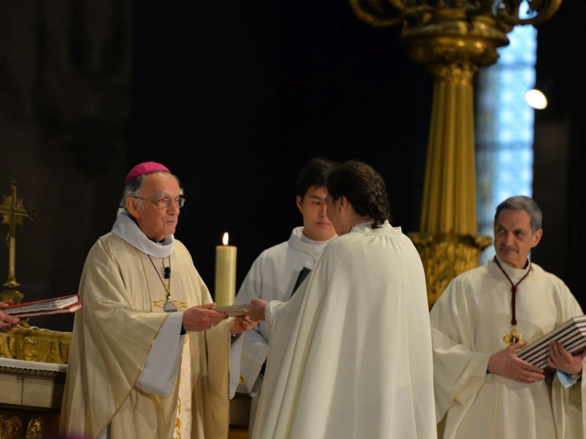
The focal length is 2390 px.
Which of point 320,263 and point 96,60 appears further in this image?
point 96,60

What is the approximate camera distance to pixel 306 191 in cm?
1344

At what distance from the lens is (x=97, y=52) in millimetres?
16519

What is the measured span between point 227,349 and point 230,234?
6.22m

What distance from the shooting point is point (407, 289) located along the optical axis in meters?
10.5

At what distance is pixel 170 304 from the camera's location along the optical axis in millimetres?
11806

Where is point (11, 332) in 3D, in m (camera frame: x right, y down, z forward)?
(-1.48, 0.60, 12.53)

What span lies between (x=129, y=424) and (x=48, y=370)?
62 cm

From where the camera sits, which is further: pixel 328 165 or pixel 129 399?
pixel 328 165

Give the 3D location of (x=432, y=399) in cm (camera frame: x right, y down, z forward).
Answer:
(62, 80, 1062)

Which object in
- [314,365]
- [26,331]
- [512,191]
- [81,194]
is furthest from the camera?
[512,191]

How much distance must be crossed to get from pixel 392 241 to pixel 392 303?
0.35 metres

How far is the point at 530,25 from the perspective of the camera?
61.6ft

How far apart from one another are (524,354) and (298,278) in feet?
4.25

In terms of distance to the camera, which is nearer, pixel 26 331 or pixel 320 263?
pixel 320 263

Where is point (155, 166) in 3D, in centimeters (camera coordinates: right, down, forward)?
(-69, -26, 1200)

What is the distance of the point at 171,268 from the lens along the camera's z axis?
1213cm

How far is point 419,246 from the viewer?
16.2 m

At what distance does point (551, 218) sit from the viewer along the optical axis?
59.5ft

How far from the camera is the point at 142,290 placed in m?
11.8

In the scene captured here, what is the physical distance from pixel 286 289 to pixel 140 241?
185 cm

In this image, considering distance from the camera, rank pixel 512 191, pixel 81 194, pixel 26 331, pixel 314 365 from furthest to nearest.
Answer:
pixel 512 191
pixel 81 194
pixel 26 331
pixel 314 365

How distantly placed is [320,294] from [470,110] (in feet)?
21.2
